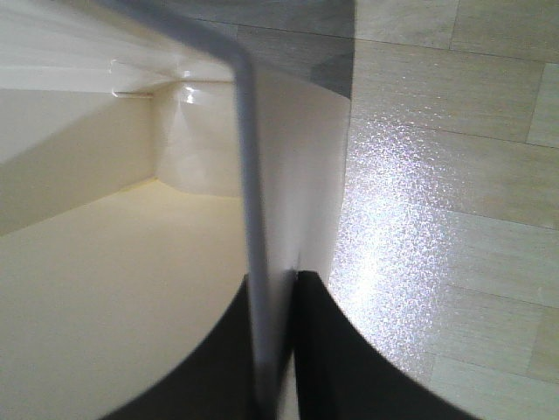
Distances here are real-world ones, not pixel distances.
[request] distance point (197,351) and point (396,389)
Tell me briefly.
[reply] Straight line: 3.4 centimeters.
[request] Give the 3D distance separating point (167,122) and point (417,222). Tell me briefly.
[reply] Best guess: 38.9 centimeters.
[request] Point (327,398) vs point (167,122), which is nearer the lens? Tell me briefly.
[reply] Point (327,398) is in front.
